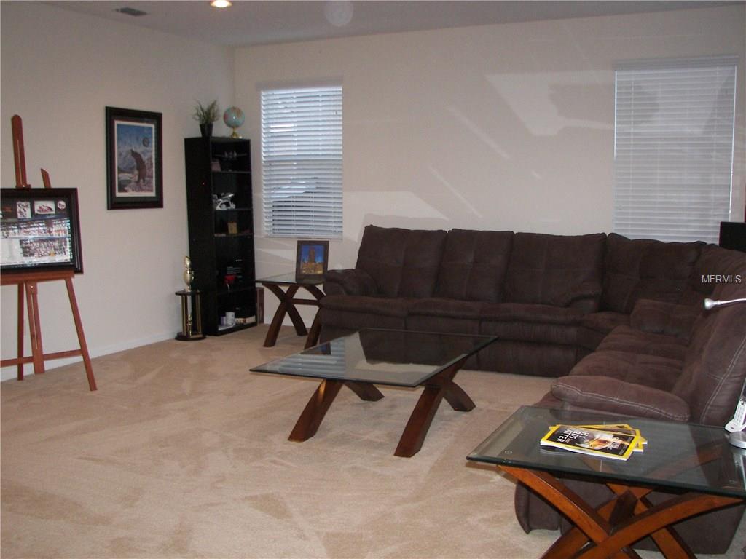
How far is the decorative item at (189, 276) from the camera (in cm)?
702.4
